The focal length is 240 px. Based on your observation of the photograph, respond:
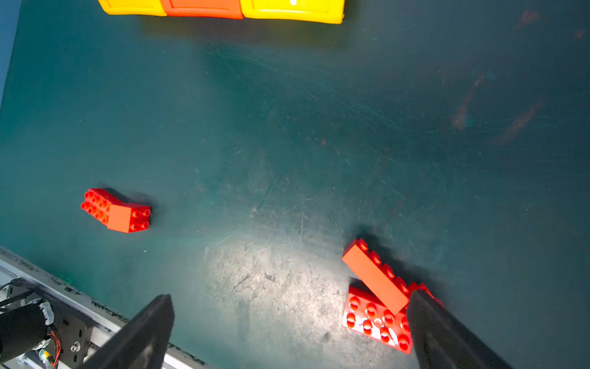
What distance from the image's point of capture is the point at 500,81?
24.0 cm

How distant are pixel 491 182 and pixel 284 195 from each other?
0.205 metres

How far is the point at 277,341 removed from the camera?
0.284 metres

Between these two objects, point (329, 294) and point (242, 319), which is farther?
point (242, 319)

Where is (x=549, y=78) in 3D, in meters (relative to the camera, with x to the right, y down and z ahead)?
(0.234, -0.092, 0.231)

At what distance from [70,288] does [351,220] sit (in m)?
0.441

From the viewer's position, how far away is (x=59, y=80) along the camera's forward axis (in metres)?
0.382

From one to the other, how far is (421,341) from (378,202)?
0.590 feet

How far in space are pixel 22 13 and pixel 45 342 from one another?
55.6 centimetres

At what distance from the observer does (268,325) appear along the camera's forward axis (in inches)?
11.30

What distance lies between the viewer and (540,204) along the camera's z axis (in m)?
0.232

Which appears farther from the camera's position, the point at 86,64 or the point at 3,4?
the point at 3,4

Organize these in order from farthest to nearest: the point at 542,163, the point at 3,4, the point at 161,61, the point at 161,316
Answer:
the point at 3,4 > the point at 161,61 > the point at 542,163 > the point at 161,316

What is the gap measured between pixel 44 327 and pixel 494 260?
1.898 feet

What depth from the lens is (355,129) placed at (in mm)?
269

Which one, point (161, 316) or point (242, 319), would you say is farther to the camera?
point (242, 319)

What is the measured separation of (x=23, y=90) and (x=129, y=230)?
37.6 centimetres

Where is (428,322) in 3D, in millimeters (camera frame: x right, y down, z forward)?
(45, 44, 87)

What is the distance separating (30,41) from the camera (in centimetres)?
40.4

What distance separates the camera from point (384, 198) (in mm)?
261

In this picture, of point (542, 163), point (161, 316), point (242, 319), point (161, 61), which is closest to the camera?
point (161, 316)

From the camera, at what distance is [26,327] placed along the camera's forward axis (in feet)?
1.042

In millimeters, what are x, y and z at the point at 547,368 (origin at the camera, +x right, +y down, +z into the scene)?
(217, 149, 230)
